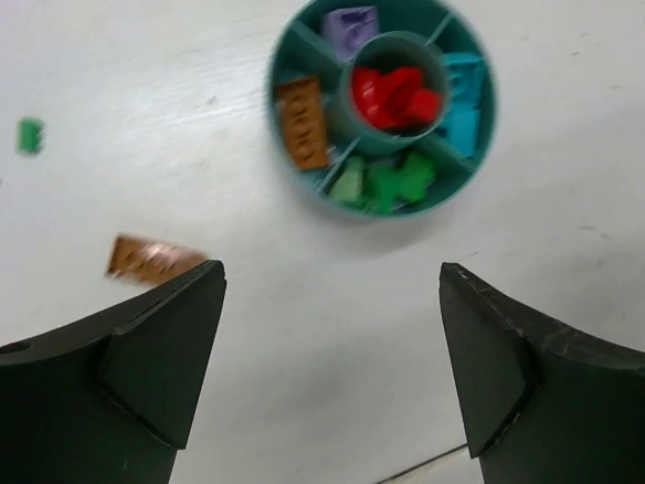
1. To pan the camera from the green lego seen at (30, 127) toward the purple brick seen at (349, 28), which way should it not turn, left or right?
left
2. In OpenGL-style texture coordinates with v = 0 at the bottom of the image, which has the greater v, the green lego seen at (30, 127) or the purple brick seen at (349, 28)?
the purple brick
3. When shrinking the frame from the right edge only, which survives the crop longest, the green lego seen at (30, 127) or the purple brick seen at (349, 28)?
the green lego
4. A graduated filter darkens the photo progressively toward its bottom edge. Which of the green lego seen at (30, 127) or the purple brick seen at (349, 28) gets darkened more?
the green lego
